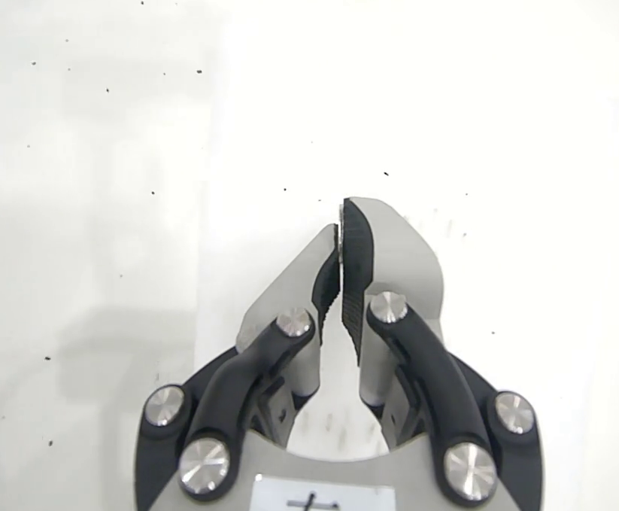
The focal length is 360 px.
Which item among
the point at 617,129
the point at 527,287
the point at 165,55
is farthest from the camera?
the point at 617,129

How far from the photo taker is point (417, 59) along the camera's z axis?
223mm

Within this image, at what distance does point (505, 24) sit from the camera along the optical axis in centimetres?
24.7

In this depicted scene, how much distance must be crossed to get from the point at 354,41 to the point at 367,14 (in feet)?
0.08

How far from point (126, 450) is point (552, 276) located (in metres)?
0.25

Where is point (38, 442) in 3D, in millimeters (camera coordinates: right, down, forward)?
(-116, 80, 154)

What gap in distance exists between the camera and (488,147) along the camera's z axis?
22.5 cm

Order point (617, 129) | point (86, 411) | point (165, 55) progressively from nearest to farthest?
point (86, 411) → point (165, 55) → point (617, 129)

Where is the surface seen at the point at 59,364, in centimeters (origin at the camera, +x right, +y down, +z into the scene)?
(-11.0, 4.8, 16.0)

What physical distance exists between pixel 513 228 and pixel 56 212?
25.5 cm

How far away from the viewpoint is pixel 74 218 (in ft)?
0.56

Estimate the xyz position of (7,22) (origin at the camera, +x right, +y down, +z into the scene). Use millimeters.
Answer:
(-164, -124, 173)

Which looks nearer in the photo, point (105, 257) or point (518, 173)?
point (105, 257)

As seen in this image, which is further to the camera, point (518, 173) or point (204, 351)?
point (518, 173)

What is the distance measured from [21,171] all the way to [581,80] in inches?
14.88

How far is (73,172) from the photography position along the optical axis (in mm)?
172

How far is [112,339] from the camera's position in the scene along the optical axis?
166 mm

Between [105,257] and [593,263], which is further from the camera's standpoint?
[593,263]

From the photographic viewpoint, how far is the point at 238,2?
0.664 ft

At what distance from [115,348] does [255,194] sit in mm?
98

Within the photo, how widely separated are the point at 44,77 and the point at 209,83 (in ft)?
0.28

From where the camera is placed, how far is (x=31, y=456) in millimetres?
153

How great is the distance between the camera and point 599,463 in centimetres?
20.9
